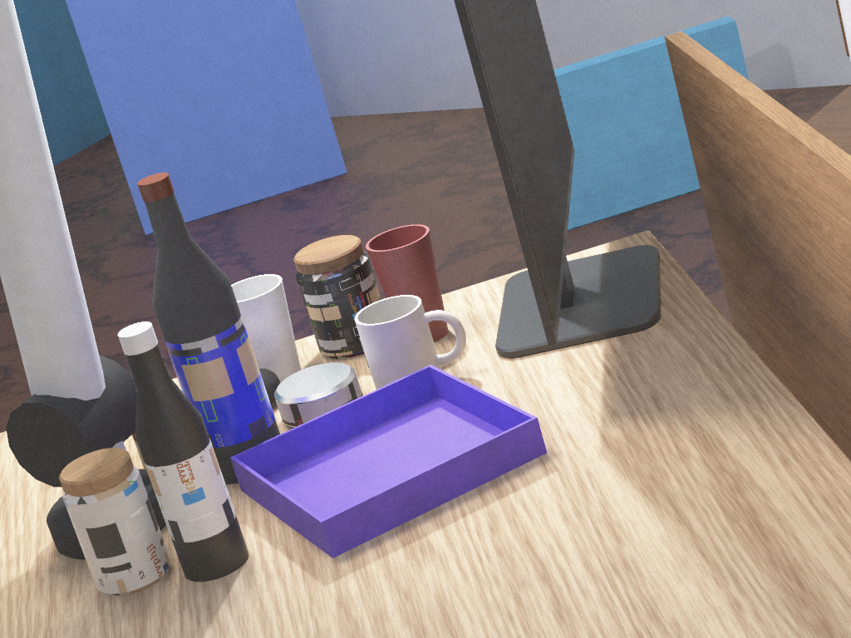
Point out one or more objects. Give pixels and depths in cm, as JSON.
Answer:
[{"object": "bottle", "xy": [205, 333], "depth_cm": 195.0}]

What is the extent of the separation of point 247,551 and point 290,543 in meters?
0.039

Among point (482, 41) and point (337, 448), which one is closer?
point (482, 41)

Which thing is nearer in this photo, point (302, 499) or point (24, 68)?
point (24, 68)

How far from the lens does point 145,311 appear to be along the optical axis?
15.719 feet

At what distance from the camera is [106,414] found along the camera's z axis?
1.914 meters

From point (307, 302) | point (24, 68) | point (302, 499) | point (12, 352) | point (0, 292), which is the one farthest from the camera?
point (0, 292)

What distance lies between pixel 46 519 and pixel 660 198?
272.8 cm

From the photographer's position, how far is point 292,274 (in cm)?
474.7

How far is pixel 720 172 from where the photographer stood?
221.5cm

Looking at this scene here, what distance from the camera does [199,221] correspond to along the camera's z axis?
5.333m

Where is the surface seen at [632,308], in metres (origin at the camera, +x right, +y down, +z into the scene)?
(0.208, -0.010, 2.115)

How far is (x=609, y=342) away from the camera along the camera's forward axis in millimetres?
2076

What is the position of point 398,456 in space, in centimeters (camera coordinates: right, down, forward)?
(-2.5, 12.8, 195.5)

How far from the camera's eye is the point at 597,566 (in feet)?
5.463

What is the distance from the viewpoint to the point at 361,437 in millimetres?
2019

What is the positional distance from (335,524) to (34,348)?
321 mm

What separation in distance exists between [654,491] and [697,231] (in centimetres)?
258.8
